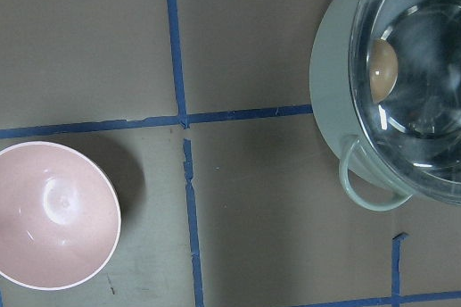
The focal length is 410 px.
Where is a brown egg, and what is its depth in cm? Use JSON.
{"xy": [383, 63], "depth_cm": 38.7}
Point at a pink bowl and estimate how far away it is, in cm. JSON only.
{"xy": [45, 219], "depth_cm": 46.4}
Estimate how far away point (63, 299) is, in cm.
49.4
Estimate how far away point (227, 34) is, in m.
0.436
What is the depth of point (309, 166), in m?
0.468
